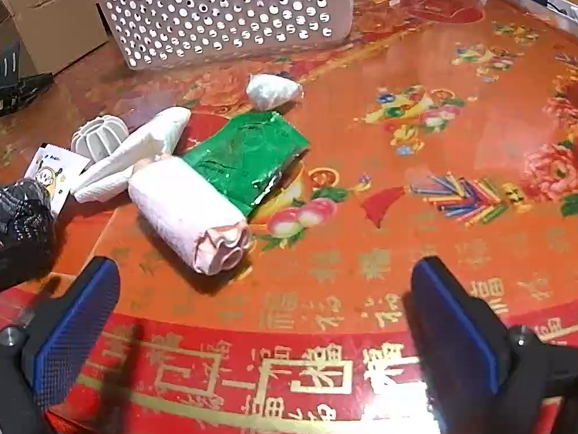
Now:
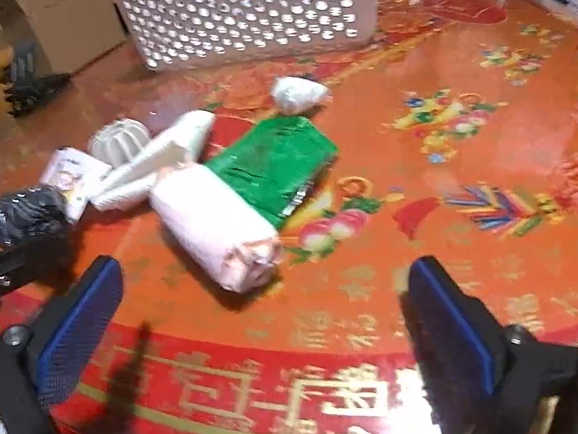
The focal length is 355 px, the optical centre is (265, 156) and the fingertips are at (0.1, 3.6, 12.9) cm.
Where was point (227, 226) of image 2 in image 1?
[200, 215]
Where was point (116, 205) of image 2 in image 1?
[96, 197]
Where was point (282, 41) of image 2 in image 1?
[259, 40]
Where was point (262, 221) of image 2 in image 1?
[234, 209]
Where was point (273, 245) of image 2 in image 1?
[241, 229]
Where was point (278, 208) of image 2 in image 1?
[249, 198]
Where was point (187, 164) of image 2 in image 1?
[163, 157]
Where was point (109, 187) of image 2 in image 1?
[89, 180]
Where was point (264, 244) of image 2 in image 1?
[233, 228]
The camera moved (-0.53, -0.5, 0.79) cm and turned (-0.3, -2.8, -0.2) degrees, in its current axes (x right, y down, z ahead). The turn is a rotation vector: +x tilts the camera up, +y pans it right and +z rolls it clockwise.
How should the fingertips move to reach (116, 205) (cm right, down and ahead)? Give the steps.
Match in image 1: (96, 197)
Lens distortion: large, but it mostly cancels out here
Without the rotation = (96, 197) rotated by (0.3, 2.8, 0.2) degrees = (117, 194)
Disparity in y = 194 - 205 = -11 px
Pixels from centre = 194 - 156 = 38 px
Depth = (focal length × move down - pixels from centre × move ahead) / disparity = (355 × (-0.5) - 38 × 0.79) / (-11) = (-177.5 - 30.02) / (-11) = -207.52 / (-11) = 18.9 cm
Right of the camera ≈ -8.5 cm
Down from the camera ≈ 2.8 cm
Offset = (right, down, depth) - fingertips = (-8.5, 2.8, 18.9) - (0.1, 3.6, 12.9) = (-8.6, -0.8, 6.0) cm
Would closing now pinch that exact spot? no
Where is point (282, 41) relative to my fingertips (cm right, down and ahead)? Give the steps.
Match in image 1: (259, 40)
Lens distortion: small
Without the rotation = (259, 40) rotated by (0.3, 2.8, 0.2) degrees = (277, 38)
Disparity in x = 277 - 282 = -5 px, too small to triangulate
Depth by eye ≈ 34.2 cm
Right of the camera ≈ 1.7 cm
Down from the camera ≈ -11.6 cm
Offset = (right, down, depth) - fingertips = (1.7, -11.6, 34.2) - (0.1, 3.6, 12.9) = (1.6, -15.2, 21.3) cm
Would closing now pinch that exact spot? no
